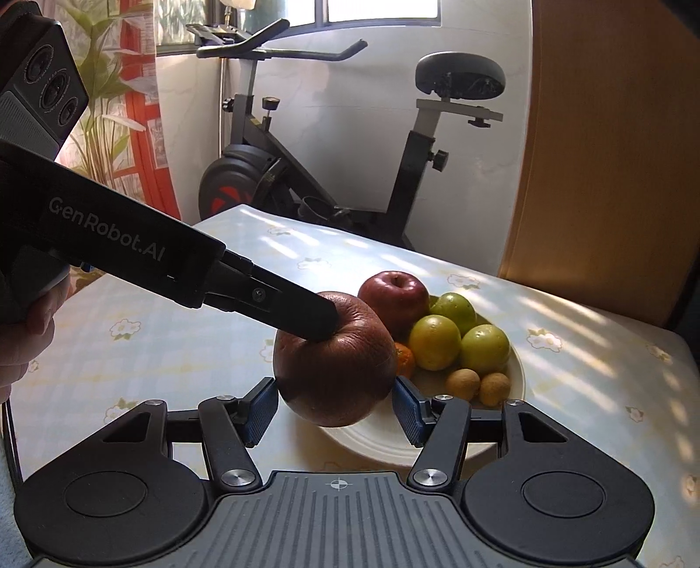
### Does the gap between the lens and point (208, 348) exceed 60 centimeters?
no

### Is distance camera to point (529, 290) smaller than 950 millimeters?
yes

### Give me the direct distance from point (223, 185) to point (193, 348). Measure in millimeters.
approx. 922 millimeters

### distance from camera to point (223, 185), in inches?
approx. 41.9 inches

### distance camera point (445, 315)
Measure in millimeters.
approx. 289 millimeters

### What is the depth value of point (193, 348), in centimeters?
approx. 31.5 centimeters

